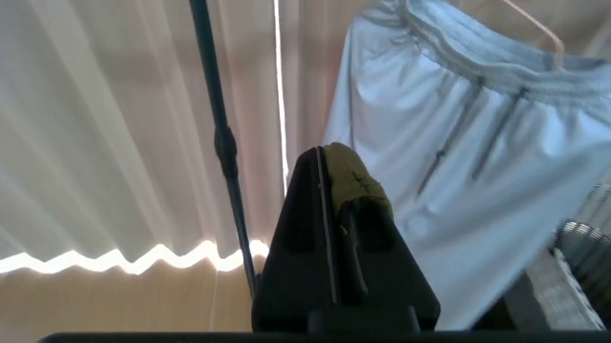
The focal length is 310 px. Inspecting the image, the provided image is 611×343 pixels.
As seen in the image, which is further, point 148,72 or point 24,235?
point 24,235

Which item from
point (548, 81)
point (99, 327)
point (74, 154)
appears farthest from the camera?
point (99, 327)

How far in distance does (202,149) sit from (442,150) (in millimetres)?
611

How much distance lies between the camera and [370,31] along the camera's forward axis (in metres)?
0.541

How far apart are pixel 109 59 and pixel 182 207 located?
53.3 cm

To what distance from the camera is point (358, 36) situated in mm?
566

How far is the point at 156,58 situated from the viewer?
0.694m

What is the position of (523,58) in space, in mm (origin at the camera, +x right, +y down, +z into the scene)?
(272, -135, 380)

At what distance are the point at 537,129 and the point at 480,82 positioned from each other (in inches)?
3.62

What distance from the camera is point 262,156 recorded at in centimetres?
92.4

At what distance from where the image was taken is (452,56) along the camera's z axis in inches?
17.10

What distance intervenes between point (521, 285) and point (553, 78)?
75.3 centimetres

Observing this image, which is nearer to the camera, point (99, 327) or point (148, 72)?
point (148, 72)

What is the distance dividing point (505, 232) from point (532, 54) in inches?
10.26

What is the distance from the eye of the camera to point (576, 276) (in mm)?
1067

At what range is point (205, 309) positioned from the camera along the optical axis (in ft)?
3.617

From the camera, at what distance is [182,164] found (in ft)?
3.056

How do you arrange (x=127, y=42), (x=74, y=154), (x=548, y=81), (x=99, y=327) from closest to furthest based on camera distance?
(x=548, y=81) → (x=127, y=42) → (x=74, y=154) → (x=99, y=327)

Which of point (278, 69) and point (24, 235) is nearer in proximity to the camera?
point (278, 69)

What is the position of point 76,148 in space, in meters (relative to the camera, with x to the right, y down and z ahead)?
(-0.618, -0.056, 0.852)

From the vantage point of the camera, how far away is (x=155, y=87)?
74.7cm

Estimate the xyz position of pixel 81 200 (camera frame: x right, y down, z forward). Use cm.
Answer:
(-69.2, 10.1, 97.4)

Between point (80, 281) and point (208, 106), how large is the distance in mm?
918
